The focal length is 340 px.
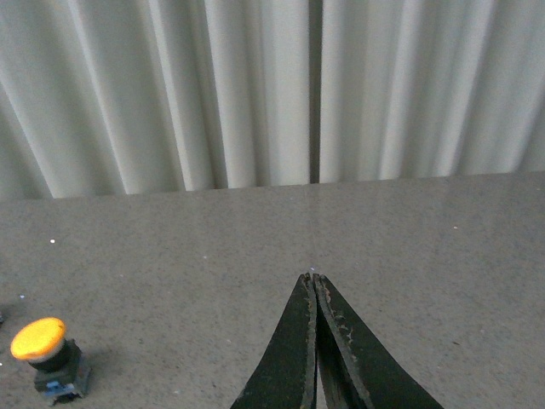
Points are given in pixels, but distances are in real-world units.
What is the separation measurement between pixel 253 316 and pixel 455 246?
303mm

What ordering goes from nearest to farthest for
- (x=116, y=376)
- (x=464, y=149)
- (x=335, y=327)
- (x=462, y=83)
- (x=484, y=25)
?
(x=335, y=327) → (x=116, y=376) → (x=484, y=25) → (x=462, y=83) → (x=464, y=149)

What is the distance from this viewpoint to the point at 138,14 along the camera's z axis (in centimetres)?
51.9

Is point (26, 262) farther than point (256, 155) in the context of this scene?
No

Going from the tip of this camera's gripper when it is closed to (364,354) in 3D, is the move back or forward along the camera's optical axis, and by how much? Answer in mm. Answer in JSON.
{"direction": "back", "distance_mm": 33}

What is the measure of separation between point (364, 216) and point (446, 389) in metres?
0.291

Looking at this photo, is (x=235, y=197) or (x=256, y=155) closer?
(x=235, y=197)

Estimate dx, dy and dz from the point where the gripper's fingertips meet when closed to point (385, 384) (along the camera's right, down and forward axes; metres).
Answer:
(0.012, 0.009, -0.040)

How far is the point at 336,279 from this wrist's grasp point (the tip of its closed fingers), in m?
0.340

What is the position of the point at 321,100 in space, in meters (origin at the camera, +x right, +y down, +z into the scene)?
(0.083, -0.185, 0.579)

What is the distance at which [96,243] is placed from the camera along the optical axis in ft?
1.660

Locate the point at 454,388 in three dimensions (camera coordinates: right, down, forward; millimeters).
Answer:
(164, 163, 304)

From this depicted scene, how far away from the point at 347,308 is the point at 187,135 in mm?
574

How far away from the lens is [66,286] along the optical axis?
428 millimetres

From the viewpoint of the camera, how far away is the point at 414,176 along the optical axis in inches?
26.77

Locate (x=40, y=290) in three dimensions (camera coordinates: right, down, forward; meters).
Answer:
(-0.294, 0.103, 0.425)

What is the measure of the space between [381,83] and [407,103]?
57mm

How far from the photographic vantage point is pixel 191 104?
23.00 inches

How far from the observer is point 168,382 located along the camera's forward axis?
1.034 ft

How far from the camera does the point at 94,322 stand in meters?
0.378

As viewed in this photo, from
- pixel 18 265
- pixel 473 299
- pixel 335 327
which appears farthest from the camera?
pixel 18 265

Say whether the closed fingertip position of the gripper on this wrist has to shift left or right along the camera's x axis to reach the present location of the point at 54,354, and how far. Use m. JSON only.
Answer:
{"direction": "left", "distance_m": 0.186}

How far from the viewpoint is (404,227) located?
1.705 ft

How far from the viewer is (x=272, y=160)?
65.9 cm

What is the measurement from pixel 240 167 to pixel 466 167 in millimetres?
451

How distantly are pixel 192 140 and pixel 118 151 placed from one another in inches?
5.27

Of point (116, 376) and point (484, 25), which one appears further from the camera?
point (484, 25)
